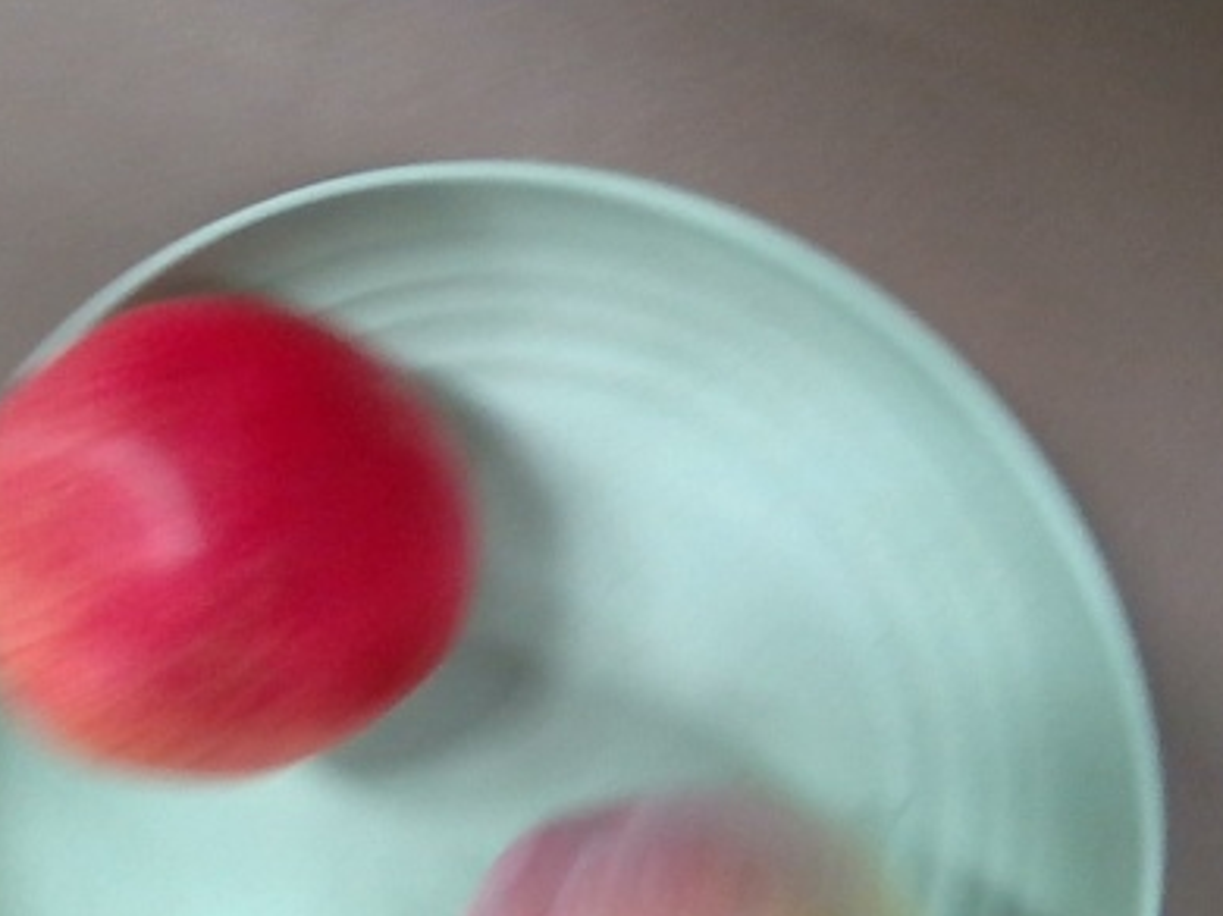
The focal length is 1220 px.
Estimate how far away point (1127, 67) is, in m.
0.205
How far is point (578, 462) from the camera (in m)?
0.227
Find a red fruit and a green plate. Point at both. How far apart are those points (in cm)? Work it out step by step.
Red fruit: at (208, 550), depth ≈ 16.9 cm
Green plate: at (788, 563), depth ≈ 22.2 cm
Offset across the image ≈ 9.0 cm
Depth offset = 22.2 - 16.9 = 5.3 cm
Straight-line distance = √(offset across the image² + depth offset²) = √(9.0² + 5.3²) = 10.4 cm
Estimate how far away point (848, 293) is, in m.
0.208
